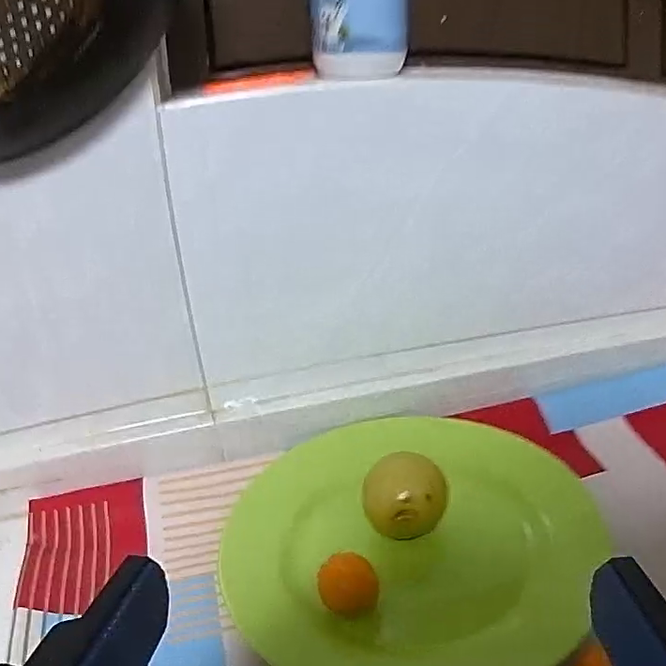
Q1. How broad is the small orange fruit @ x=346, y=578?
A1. 3.0 cm

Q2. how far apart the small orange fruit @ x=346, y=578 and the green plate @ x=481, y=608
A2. 7.4 cm

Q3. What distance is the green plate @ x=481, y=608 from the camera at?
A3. 28.6 cm

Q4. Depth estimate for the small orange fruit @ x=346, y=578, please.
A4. 27.5 cm

